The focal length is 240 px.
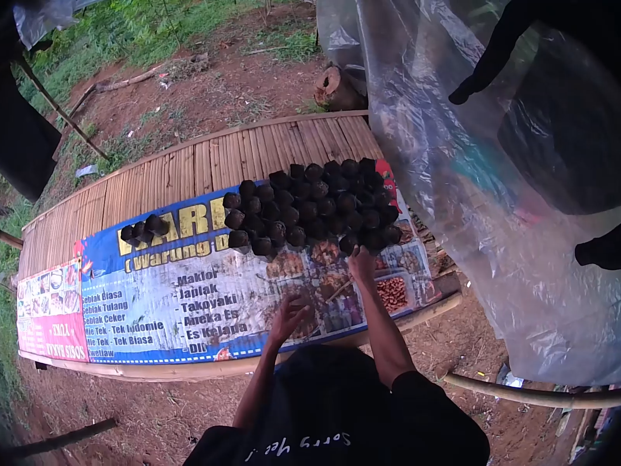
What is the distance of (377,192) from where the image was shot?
2.442 feet

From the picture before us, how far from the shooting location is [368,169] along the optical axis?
77.2 cm

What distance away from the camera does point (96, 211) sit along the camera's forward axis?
2.524 ft

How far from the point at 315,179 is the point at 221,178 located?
351 millimetres

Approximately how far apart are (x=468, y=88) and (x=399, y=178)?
65.8cm

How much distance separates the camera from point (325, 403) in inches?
12.48

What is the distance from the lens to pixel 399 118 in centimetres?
84.3

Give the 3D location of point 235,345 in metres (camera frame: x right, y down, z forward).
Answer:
(-0.223, 0.341, 0.638)

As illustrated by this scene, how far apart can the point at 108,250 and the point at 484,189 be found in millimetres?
1571

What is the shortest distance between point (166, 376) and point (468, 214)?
134.0cm

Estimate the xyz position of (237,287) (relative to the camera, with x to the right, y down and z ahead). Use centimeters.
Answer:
(-22.4, 16.7, 69.4)

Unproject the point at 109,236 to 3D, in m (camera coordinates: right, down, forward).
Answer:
(-0.834, 0.014, 0.729)

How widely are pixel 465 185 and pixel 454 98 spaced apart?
20.59 inches

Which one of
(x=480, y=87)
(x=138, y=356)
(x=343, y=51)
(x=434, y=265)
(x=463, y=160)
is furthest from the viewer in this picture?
(x=434, y=265)

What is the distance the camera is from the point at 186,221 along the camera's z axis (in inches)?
29.75

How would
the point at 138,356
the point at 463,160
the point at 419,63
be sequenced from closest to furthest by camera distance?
the point at 138,356, the point at 419,63, the point at 463,160

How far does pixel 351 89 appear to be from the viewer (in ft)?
3.397

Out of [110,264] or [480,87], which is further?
[110,264]

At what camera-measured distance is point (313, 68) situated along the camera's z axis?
266.3 centimetres

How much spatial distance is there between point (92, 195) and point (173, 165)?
1.690 feet

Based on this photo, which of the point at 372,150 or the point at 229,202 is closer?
the point at 229,202

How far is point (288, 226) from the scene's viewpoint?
27.35 inches

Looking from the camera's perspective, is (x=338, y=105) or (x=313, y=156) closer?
(x=313, y=156)
